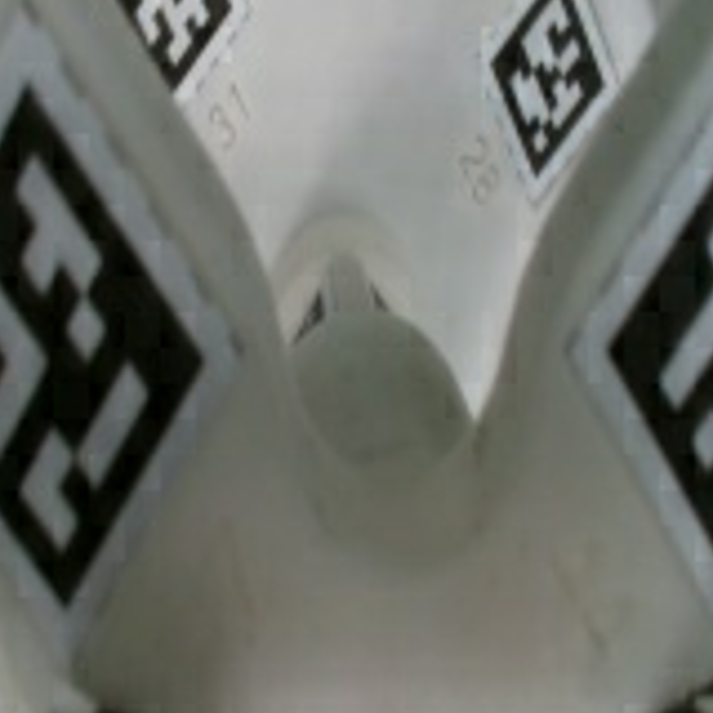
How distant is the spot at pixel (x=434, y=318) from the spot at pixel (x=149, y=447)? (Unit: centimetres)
Best guess: 12.2 cm.

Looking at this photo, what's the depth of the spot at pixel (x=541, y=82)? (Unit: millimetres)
It's about 171 mm away.

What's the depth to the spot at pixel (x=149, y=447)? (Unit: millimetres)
Looks like 62 mm.

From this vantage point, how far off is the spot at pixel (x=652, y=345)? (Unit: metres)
Somewhere near 0.062 m.

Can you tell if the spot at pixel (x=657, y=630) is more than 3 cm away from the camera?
Yes

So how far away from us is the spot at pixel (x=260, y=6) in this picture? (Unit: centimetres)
It's about 16.1 cm away.

